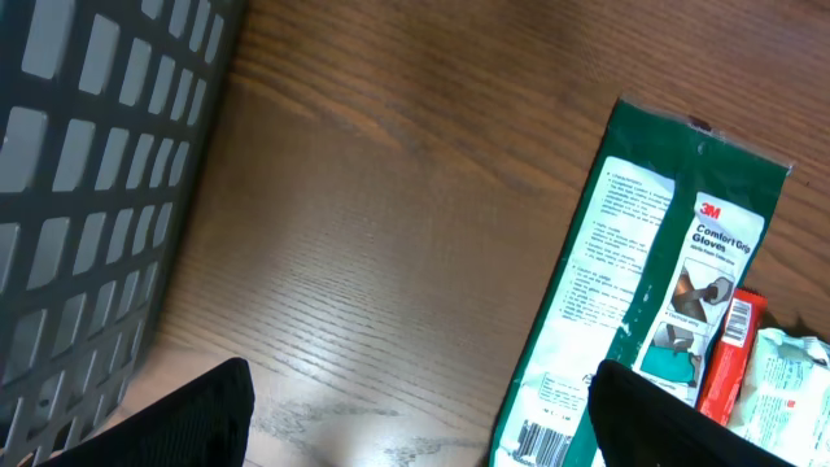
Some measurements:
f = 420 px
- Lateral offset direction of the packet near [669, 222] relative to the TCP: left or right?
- right
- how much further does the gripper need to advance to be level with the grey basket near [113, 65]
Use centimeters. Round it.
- approximately 9 centimeters
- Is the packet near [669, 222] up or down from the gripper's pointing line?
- down
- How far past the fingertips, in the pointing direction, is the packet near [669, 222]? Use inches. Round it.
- approximately 8 inches
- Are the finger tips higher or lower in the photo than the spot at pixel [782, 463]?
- higher
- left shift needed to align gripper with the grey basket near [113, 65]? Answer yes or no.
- yes
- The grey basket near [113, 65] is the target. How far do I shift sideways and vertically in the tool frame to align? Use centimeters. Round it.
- left: 11 centimeters and up: 6 centimeters
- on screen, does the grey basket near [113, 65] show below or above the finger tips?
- above
